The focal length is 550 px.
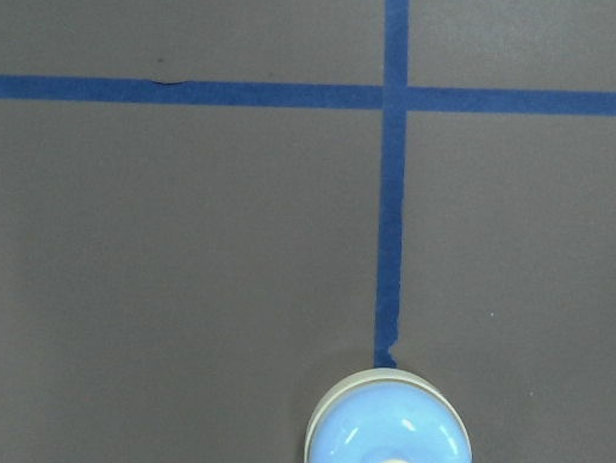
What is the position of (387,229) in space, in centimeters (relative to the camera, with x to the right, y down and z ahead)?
(3.3, -0.1, 22.5)

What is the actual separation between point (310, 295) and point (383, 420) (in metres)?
0.058

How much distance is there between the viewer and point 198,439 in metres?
0.222

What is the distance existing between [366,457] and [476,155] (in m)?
0.125

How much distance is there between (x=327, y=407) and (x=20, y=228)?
0.146 m

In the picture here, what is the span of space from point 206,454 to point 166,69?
0.159m

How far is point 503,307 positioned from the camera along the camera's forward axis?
222 mm

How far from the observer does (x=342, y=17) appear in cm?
23.0

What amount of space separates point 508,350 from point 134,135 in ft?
0.581

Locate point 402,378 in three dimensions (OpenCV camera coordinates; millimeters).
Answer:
(36, 57, 211)

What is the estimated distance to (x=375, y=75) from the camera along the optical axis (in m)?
0.228

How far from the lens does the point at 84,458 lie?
0.223 metres

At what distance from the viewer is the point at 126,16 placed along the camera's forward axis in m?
0.234

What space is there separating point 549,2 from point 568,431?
17.5 cm

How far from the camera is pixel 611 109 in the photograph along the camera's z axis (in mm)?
225

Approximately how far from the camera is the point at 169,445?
0.730 feet

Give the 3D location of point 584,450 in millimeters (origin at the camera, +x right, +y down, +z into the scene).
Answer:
(111, 88, 217)

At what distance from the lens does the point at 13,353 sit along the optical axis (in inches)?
8.93
